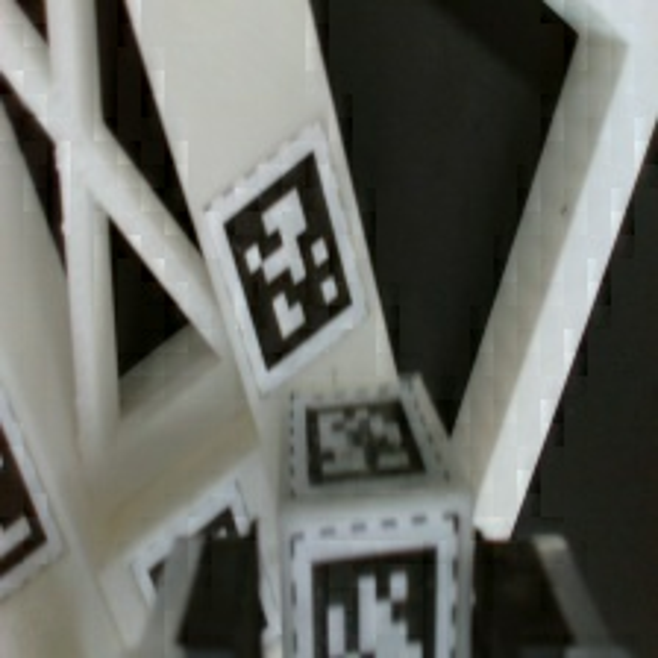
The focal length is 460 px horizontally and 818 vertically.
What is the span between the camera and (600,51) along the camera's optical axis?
0.578ft

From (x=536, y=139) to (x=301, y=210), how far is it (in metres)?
0.145

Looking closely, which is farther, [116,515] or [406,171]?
[406,171]

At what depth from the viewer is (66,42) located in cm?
9.8

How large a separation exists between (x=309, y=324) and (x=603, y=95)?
138 mm

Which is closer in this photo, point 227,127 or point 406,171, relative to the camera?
point 227,127

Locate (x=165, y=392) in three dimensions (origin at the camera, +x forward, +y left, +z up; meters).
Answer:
(0.107, 0.039, -0.009)

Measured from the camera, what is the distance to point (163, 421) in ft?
0.345

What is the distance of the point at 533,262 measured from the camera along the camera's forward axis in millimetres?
193

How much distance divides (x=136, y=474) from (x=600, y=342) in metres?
0.213

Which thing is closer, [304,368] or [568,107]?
[304,368]

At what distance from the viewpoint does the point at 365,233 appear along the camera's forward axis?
0.649 feet

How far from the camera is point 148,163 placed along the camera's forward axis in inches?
7.00

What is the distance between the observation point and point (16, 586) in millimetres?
98

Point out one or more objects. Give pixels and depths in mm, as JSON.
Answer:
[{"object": "broad slat", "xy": [295, 259], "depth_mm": 94}]

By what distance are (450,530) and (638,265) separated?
20.2cm

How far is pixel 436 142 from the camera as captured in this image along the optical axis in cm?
19.3

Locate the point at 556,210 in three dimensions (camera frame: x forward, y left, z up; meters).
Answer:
(0.185, -0.089, 0.025)
